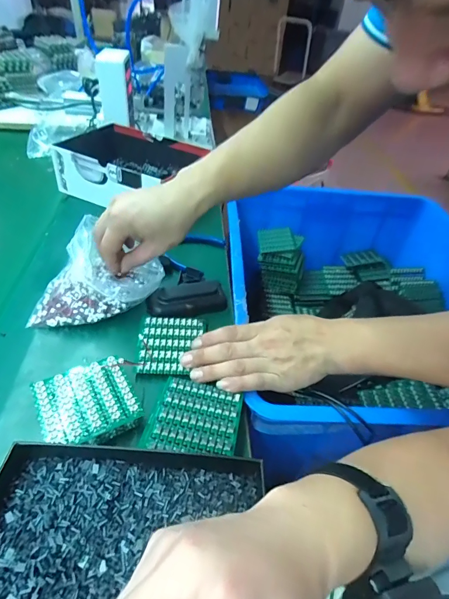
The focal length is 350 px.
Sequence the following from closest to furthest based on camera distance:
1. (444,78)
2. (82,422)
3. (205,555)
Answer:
(205,555)
(444,78)
(82,422)

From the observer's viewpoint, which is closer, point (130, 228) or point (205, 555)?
point (205, 555)

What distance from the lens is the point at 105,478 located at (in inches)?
10.06

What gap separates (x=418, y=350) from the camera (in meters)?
0.353

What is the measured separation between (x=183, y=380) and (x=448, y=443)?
9.96 inches

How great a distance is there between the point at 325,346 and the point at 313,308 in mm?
482

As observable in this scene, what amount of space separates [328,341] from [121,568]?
0.280m

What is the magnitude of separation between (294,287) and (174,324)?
0.461 m

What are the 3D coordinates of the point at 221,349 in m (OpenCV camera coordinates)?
(-0.003, 0.056, 0.400)

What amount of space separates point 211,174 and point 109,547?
15.57 inches

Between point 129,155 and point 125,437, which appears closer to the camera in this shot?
point 125,437

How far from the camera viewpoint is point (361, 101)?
0.419 meters

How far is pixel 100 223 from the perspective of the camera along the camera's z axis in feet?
1.388

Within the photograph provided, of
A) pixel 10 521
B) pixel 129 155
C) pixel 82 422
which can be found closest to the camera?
pixel 10 521

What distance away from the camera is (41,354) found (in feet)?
1.346

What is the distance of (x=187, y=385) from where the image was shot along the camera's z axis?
0.378m

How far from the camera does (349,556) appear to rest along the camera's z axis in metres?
0.197

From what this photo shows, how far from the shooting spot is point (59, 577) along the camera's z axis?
223 millimetres

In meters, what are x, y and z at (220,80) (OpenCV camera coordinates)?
(-0.028, -1.402, 2.272)

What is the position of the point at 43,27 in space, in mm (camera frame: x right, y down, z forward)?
(-930, -1399, 1825)

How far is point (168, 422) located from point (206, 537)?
18.6 cm

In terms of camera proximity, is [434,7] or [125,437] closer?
[434,7]

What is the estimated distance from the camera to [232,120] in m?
1.851
